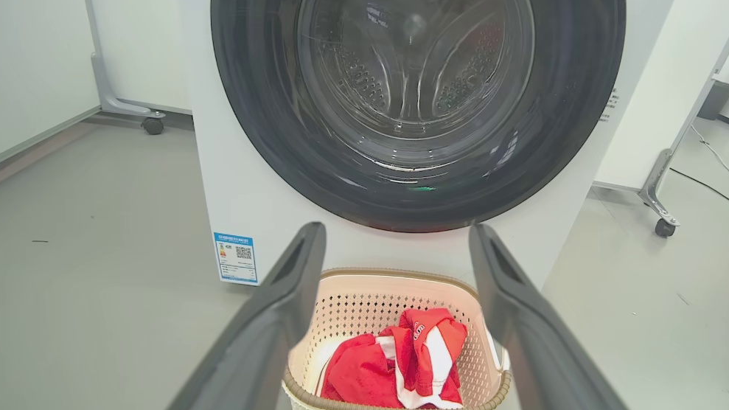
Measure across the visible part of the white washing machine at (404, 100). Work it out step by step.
Actual size ≈ 59.8 cm
Edges: (191, 100), (626, 100)
Apparent size = 626 - 191 = 435 px
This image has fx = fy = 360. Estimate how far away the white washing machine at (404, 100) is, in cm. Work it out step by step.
Depth = focal length × actual size / apparent size = 360 × 59.8 / 435 = 49.5 cm
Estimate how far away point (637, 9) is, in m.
0.420
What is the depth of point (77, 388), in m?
0.493
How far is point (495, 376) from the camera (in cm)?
47.1
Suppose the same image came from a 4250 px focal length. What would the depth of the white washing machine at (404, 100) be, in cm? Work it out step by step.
Depth = focal length × actual size / apparent size = 4250 × 59.8 / 435 = 584.3 cm
